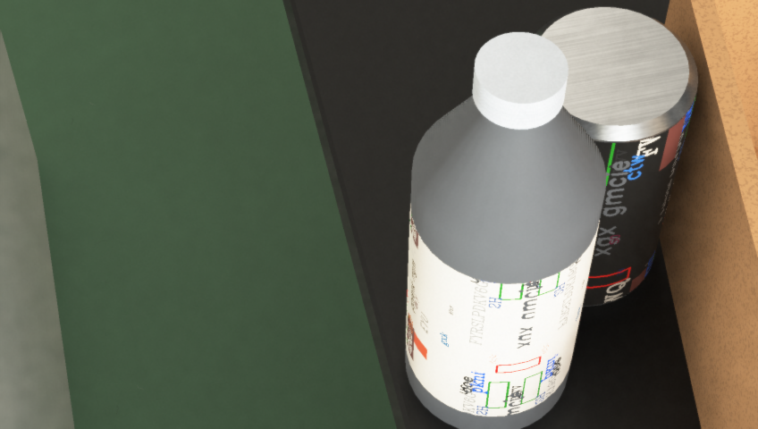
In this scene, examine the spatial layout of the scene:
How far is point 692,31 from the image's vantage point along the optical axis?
626 mm

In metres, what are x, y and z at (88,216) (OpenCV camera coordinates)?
(-0.263, 0.002, 1.466)

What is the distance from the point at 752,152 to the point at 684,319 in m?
0.11

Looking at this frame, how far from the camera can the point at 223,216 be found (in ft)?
4.81

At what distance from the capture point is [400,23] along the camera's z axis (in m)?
0.78

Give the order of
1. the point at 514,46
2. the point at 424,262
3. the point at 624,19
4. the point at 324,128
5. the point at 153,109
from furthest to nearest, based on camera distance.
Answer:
the point at 153,109, the point at 324,128, the point at 624,19, the point at 424,262, the point at 514,46

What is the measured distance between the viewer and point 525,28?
2.545ft

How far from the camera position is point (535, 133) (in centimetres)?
52.6

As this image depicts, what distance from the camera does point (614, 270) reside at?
0.66 meters

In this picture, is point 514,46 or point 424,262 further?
point 424,262

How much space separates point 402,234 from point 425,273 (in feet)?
0.41

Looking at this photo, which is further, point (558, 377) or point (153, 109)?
point (153, 109)

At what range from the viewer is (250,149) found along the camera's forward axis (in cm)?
151.1

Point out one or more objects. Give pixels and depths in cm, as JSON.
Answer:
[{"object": "bottle", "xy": [501, 241], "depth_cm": 54.2}]

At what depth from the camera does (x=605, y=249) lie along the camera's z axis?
0.65 meters

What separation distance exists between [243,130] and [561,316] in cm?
95.9

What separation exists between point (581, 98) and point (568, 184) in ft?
0.21

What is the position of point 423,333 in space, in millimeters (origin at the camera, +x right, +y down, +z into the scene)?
(17, 45, 616)
